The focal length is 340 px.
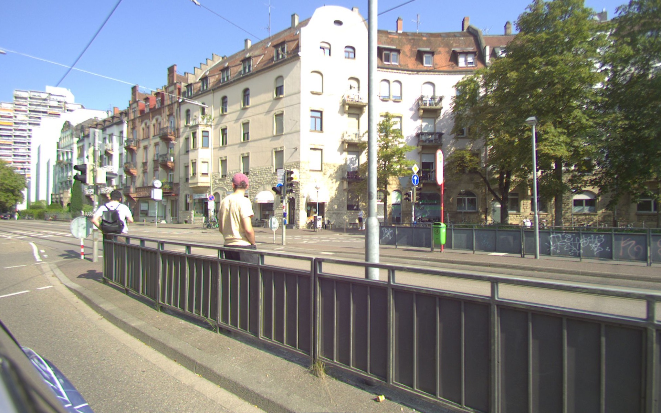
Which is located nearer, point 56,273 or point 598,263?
point 56,273

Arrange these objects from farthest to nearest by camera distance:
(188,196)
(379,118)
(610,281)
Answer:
(188,196) → (610,281) → (379,118)

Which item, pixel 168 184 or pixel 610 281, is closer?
pixel 610 281

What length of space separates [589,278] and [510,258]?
257 centimetres

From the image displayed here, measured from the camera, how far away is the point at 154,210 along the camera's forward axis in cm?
4774

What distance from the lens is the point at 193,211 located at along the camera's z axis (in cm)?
4127

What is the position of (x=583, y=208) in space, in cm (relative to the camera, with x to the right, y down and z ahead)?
(2369, 24, 3157)

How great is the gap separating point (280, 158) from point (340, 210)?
7445 millimetres

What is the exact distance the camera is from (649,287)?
22.9ft

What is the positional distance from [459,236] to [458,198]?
23.5 m

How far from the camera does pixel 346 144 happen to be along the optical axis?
31.3 metres

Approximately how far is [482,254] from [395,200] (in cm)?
2170

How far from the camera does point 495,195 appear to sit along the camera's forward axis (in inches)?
1189

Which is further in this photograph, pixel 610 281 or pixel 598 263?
pixel 598 263

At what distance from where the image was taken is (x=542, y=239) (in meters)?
10.1

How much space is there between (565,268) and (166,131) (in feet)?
157

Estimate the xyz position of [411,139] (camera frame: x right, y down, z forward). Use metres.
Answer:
(8.35, -6.19, 33.33)

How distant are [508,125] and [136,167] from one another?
5058cm

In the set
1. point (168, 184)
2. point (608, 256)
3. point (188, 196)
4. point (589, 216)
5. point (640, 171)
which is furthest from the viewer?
point (168, 184)

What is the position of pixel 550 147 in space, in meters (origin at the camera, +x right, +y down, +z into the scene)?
(10.71, -2.68, 16.36)

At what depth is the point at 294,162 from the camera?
101 ft

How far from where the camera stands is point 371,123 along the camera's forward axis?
2703mm

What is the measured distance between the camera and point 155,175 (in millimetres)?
48321
